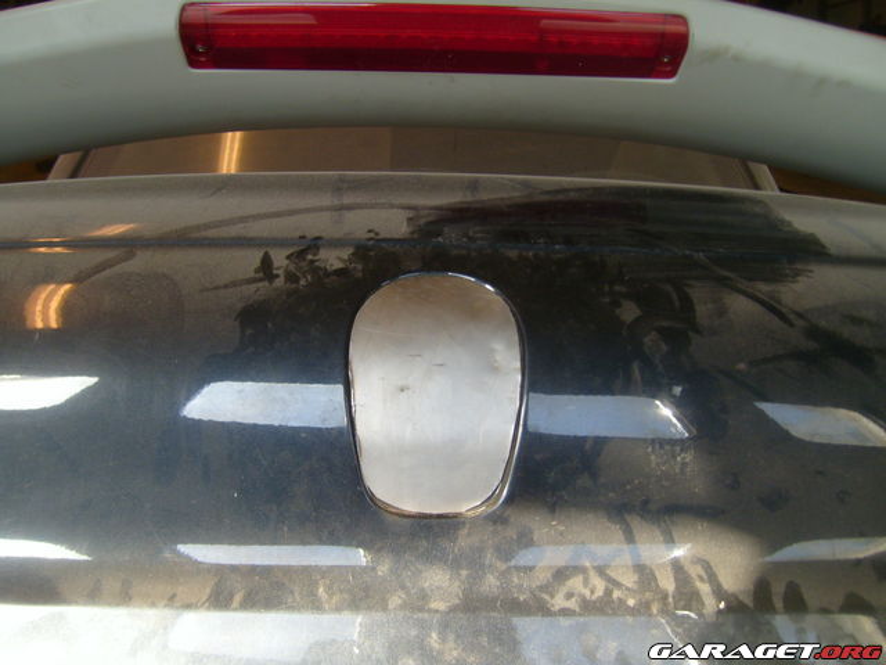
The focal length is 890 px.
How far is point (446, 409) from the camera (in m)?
0.633
